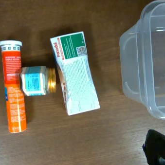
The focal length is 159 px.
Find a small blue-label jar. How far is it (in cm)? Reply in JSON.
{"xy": [35, 80], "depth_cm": 22.5}
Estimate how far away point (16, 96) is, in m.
0.235
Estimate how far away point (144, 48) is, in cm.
18.0
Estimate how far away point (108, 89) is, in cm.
27.5
